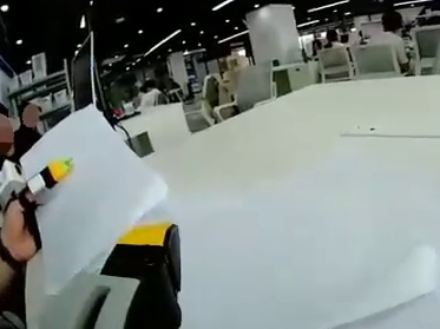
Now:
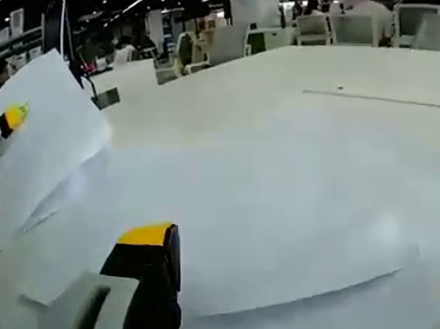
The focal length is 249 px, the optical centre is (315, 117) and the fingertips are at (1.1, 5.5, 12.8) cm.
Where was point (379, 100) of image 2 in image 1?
[409, 137]
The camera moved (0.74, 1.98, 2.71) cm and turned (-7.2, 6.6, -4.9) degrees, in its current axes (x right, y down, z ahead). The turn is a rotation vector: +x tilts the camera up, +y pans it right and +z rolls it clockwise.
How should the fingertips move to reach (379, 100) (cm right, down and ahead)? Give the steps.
Match in image 1: (409, 137)
Lens distortion: too large to triangulate
Estimated depth ~ 35.4 cm
Right of the camera ~ 9.3 cm
Down from the camera ~ -2.4 cm
Offset = (right, down, depth) - fingertips = (9.3, -2.4, 35.4) - (1.1, 5.5, 12.8) = (8.2, -7.9, 22.6) cm
Between the fingers? no
